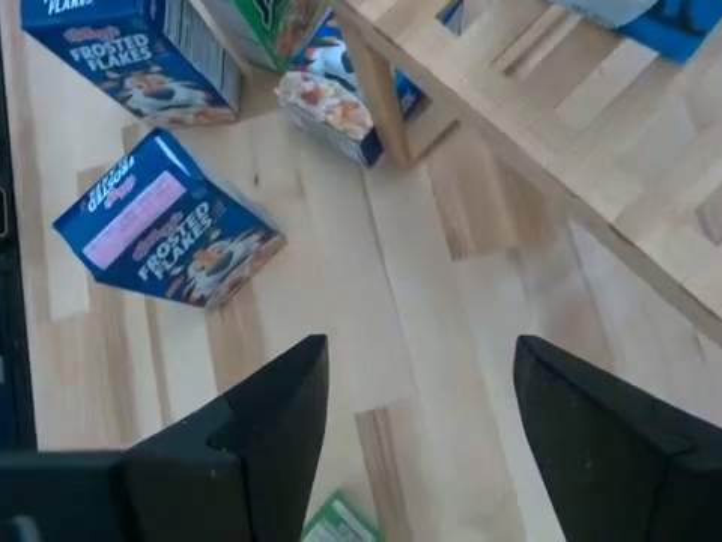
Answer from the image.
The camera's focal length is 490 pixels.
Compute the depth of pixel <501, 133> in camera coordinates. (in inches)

Around 6.3 inches.

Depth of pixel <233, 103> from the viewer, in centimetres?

35.4 centimetres or so.

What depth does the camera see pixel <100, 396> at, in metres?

The depth is 0.347 metres.

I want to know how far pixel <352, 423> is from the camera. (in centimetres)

Roughly 31.3 centimetres from the viewpoint.

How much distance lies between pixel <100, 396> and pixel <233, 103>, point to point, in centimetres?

Approximately 23.0 centimetres.

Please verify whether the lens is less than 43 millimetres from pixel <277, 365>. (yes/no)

no

